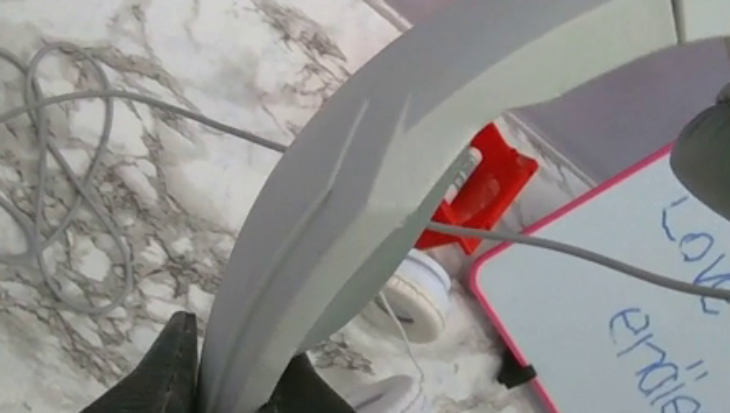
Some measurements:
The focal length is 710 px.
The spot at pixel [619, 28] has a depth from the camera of 9 cm.
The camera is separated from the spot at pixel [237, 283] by 10 cm.
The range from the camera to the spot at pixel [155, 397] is 9 cm.
